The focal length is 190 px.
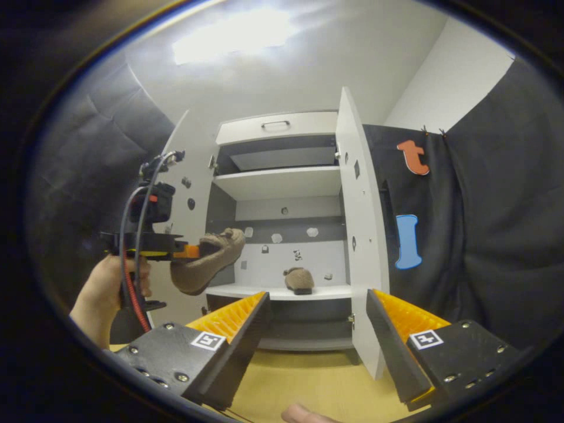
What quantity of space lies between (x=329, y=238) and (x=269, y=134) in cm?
55.3

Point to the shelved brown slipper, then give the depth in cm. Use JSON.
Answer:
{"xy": [298, 279], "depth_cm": 49.0}

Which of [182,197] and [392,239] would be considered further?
[392,239]

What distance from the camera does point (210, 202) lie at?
25.99 inches

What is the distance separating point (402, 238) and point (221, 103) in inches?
89.66

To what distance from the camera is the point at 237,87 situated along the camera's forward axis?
155.5 cm

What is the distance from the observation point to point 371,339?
0.259m

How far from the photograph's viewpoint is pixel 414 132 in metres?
0.928

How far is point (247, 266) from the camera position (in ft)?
2.662

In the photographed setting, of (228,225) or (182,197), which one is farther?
(228,225)

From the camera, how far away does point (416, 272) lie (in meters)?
0.722

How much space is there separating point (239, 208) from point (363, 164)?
0.691 m

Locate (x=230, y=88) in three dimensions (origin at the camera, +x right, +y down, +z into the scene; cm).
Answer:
(-63.4, -147.3, 155.3)

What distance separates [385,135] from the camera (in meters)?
0.956

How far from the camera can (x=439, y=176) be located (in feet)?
2.616

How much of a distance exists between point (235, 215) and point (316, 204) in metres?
0.393

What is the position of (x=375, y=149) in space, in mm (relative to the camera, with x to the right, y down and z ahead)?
(520, -415, 933)

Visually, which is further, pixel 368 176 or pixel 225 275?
pixel 225 275
